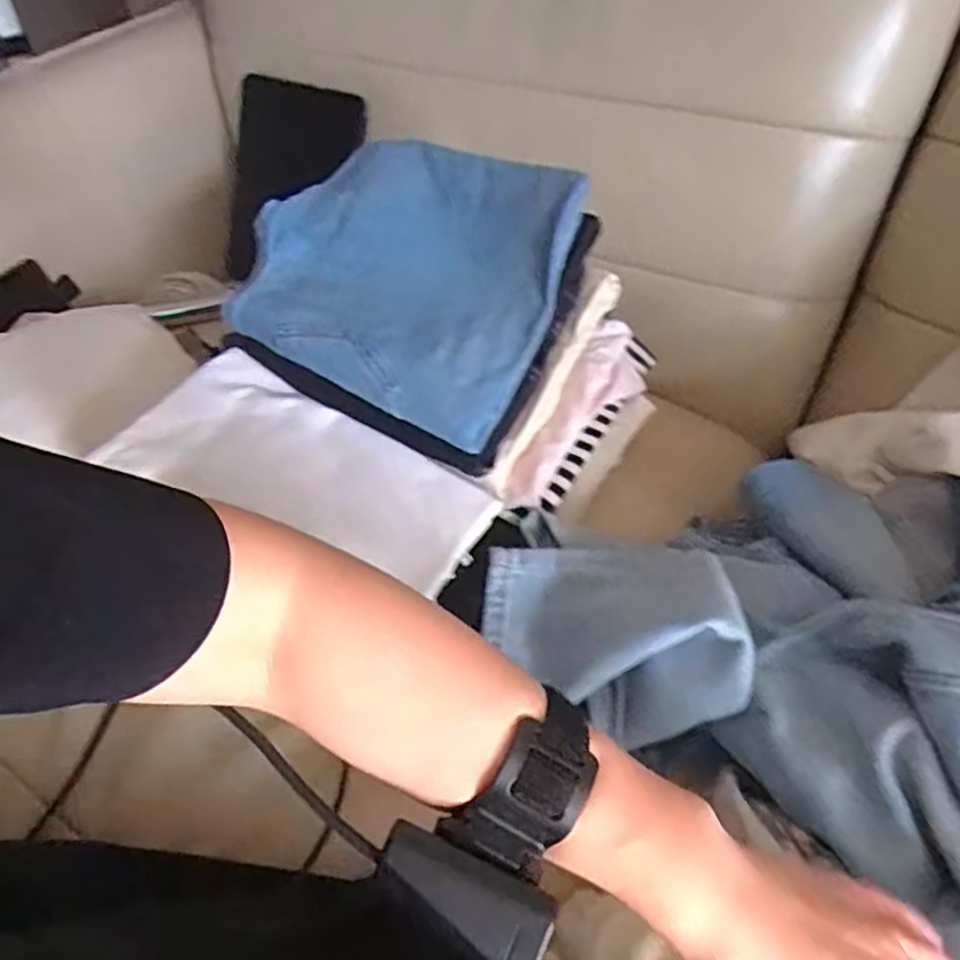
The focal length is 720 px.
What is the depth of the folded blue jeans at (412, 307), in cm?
55.4
